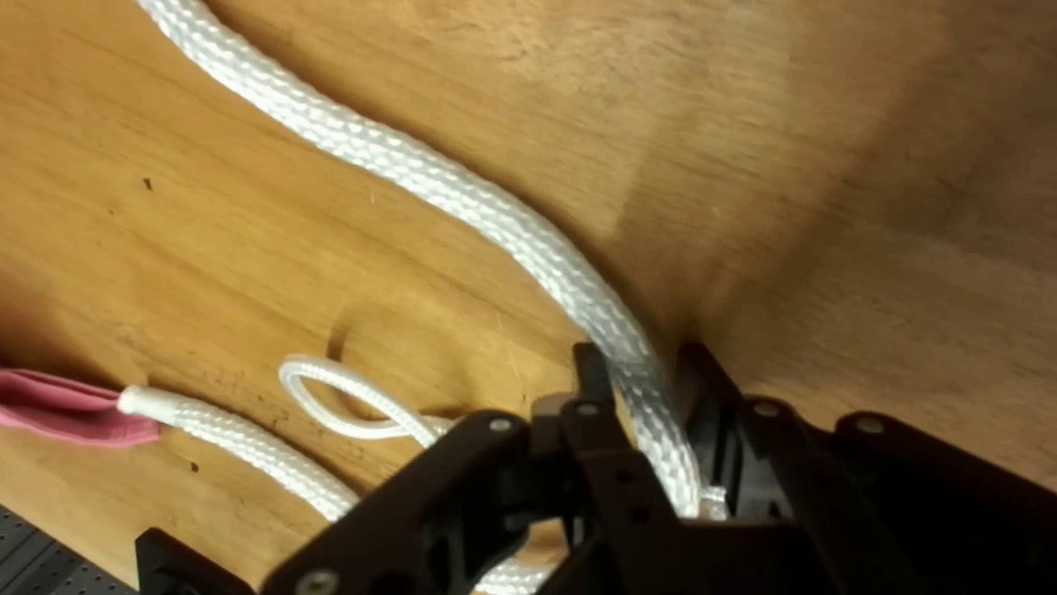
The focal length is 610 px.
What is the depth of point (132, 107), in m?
0.21
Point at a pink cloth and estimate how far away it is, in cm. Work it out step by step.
Location: (65, 409)
Edges: (70, 440), (84, 383)
Size in pixels = √((84 - 70)² + (440 - 383)²) = 59 px
Actual size ≈ 2.6 cm
Distance = focal length × actual size / size in pixels = 610 × 2.6 / 59 = 26.9 cm
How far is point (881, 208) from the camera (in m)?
0.14
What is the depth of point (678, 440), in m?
0.16
